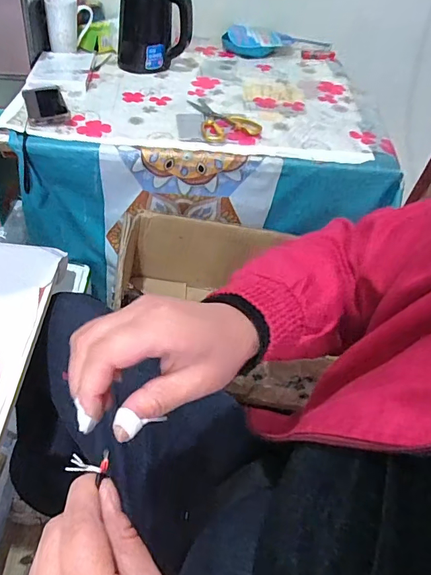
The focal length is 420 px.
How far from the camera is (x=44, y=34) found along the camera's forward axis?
914mm

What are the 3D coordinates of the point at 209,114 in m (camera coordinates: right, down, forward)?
(-0.019, -0.344, 0.831)

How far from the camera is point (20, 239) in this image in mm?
1048

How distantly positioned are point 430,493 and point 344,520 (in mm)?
45

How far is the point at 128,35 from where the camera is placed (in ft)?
3.038

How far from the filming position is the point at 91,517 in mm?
199

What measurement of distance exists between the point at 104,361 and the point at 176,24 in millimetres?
931

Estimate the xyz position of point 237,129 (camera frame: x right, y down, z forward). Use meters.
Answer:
(0.031, -0.294, 0.790)

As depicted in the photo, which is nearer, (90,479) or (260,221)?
(90,479)

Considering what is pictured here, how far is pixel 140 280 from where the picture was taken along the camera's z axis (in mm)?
906

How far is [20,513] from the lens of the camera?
29.07 inches

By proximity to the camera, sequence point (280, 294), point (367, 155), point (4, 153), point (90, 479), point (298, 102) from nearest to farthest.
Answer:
point (90, 479)
point (280, 294)
point (4, 153)
point (367, 155)
point (298, 102)

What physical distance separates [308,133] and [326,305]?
1.839 feet

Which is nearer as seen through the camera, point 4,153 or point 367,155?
point 4,153

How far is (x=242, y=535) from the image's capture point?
37.3 cm

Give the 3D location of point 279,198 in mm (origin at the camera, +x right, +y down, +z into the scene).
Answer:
(106, -167, 814)

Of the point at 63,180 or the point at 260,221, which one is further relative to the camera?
the point at 260,221

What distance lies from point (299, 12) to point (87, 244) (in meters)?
0.982

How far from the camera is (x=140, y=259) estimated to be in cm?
87.6

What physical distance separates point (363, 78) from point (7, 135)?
4.397 ft

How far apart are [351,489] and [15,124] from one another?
75.0cm

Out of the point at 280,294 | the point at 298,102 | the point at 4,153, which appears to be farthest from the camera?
the point at 298,102

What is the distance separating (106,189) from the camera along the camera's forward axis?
781mm
